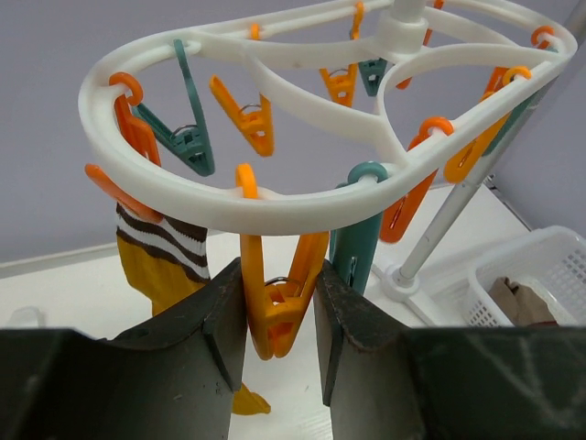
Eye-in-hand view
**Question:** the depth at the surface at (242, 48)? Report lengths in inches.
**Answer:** about 6.7 inches

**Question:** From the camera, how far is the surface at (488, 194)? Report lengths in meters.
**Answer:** about 0.802 meters

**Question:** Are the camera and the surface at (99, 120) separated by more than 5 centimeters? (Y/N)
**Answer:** Y

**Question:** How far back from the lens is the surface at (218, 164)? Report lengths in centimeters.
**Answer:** about 53.9 centimeters

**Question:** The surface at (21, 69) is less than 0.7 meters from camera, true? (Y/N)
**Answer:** Y

